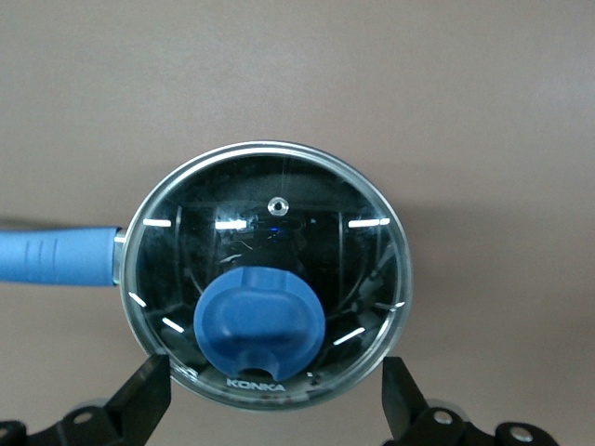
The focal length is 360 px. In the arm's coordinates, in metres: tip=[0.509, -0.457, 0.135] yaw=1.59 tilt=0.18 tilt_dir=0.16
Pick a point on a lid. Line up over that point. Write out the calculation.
Lid: at (271, 304)
Where the gripper would land: (278, 348)
Error right in the image ≈ -0.003 m
Error up in the image ≈ 0.022 m
Image right, in the arm's axes = (cos(yaw), sin(yaw)) = (cos(1.59), sin(1.59)) = (-0.019, 1.000)
Image up, in the arm's axes = (-sin(yaw), cos(yaw)) = (-1.000, -0.019)
Move = error right × image right + error up × image up = -0.003 × (-0.019, 1.000) + 0.022 × (-1.000, -0.019) = (-0.022, -0.003) m
New position = tip + move = (0.509, -0.457) + (-0.022, -0.003) = (0.487, -0.460) m
Distance to move = √((-0.022)² + (-0.003)²) = 0.022 m
Already lined up (within 0.02 m)? 0.022 ≥ 0.02, so no
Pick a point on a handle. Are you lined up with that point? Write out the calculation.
Handle: at (62, 255)
Where the gripper would land: (278, 348)
Error right in the image ≈ -0.130 m
Error up in the image ≈ 0.033 m
Image right, in the arm's axes = (cos(yaw), sin(yaw)) = (cos(1.59), sin(1.59)) = (-0.019, 1.000)
Image up, in the arm's axes = (-sin(yaw), cos(yaw)) = (-1.000, -0.019)
Move = error right × image right + error up × image up = -0.130 × (-0.019, 1.000) + 0.033 × (-1.000, -0.019) = (-0.031, -0.131) m
New position = tip + move = (0.509, -0.457) + (-0.031, -0.131) = (0.478, -0.588) m
Distance to move = √((-0.031)² + (-0.131)²) = 0.135 m
Lined up (within 0.02 m)? 0.135 ≥ 0.02, so no
